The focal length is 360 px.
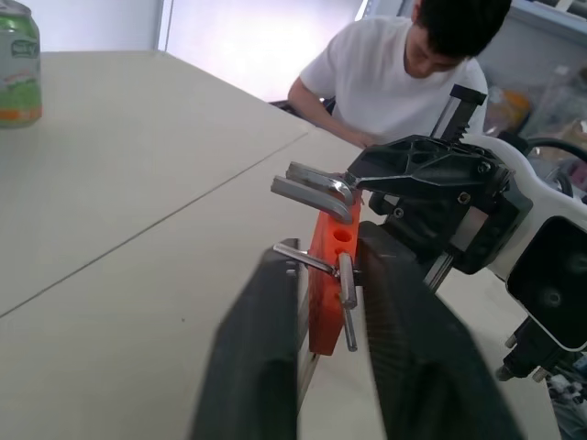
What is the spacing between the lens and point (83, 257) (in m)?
0.268

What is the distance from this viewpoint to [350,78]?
886 millimetres

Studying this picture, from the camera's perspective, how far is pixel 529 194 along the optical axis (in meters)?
0.157

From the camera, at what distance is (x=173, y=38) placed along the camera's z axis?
3.442 ft

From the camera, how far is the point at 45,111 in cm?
41.7

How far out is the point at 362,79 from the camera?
2.881ft

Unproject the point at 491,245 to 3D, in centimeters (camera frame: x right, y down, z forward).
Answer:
(8.2, 1.0, 15.0)

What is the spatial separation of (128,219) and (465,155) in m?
0.275

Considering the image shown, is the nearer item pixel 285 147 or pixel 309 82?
pixel 285 147

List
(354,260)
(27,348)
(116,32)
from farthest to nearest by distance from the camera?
(116,32) > (27,348) > (354,260)

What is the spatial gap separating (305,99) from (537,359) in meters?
0.884

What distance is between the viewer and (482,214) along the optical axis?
0.495 feet

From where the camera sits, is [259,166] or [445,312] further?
[259,166]

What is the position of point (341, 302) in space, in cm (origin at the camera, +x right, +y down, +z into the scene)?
(1.1, 1.9, 8.7)

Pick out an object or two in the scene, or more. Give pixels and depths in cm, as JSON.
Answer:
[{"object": "hex key holder", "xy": [329, 276], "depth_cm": 9.2}, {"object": "person", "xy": [404, 74], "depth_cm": 84.8}]

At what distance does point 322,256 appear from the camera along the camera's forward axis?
97 mm

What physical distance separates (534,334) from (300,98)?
88.7 cm

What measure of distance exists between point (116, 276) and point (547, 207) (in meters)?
0.266
